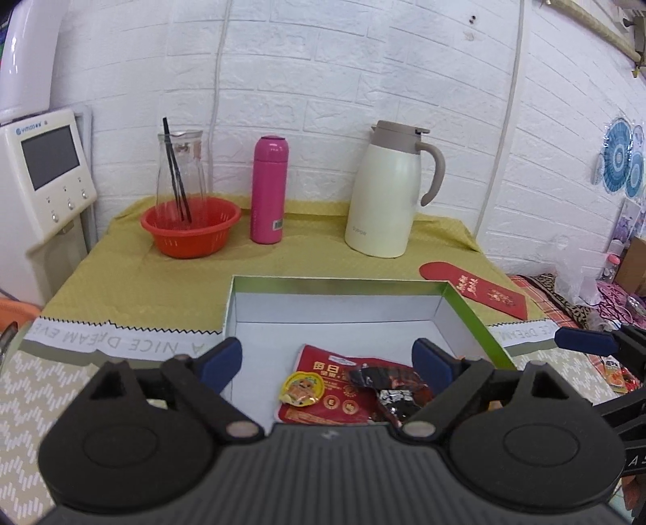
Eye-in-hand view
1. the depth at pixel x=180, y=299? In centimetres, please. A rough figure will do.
It's roughly 37 centimetres from the lens.
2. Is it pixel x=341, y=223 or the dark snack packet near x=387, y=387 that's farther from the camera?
My answer is pixel x=341, y=223.
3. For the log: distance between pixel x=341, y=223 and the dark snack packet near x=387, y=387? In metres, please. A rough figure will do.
Estimated: 0.44 metres.
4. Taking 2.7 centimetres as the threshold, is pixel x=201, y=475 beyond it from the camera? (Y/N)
Y.
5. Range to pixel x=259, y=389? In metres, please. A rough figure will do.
It's about 0.28 metres away.
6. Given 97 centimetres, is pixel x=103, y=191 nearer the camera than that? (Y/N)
Y.
